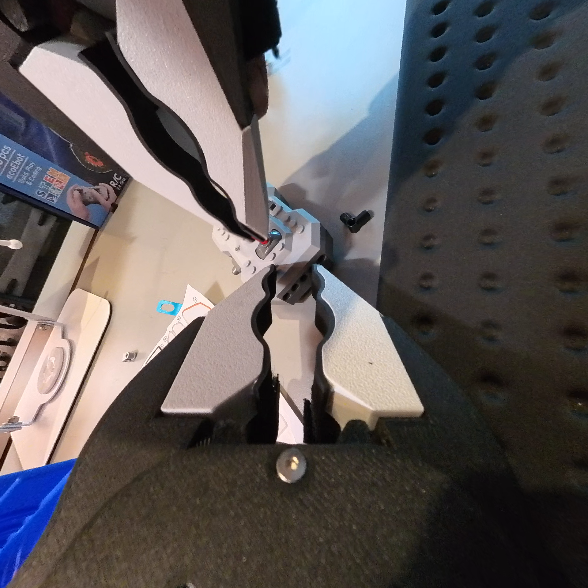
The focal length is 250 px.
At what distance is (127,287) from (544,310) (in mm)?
385

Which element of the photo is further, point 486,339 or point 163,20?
point 486,339

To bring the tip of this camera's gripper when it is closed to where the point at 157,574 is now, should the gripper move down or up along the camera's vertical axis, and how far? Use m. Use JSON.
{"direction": "down", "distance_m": 0.058}

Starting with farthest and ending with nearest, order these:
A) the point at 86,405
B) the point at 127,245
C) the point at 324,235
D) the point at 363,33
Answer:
the point at 127,245, the point at 86,405, the point at 363,33, the point at 324,235

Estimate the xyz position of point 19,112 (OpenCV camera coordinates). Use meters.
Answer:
(-0.361, -0.238, 0.324)

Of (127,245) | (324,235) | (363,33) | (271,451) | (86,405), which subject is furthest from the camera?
(127,245)

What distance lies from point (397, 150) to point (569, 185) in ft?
0.275

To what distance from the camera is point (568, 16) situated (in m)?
0.122

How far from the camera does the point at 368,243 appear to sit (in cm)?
16.4

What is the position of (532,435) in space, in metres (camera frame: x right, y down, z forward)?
(0.084, 0.050, 0.087)

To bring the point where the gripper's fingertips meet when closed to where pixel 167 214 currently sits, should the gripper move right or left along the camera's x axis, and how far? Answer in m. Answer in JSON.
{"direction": "left", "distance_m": 0.166}

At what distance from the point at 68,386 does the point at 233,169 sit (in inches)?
14.76

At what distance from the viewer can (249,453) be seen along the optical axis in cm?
5.1

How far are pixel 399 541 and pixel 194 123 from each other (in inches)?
4.84

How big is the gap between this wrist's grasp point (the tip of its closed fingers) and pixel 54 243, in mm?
1564

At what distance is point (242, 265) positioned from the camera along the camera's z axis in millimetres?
172

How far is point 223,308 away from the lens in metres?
0.099

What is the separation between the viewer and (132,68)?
76 millimetres

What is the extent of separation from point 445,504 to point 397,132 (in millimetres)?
185

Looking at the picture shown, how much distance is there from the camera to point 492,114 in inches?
5.02

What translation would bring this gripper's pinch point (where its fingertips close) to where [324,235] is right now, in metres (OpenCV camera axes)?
(0.020, -0.022, 0.006)

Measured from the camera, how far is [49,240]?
1.170m

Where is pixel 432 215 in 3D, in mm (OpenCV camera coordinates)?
(72, -41, 128)

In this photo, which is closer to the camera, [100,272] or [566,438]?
[566,438]

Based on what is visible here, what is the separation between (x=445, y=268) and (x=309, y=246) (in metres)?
0.072

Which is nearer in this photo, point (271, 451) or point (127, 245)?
point (271, 451)

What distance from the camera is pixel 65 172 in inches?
14.88
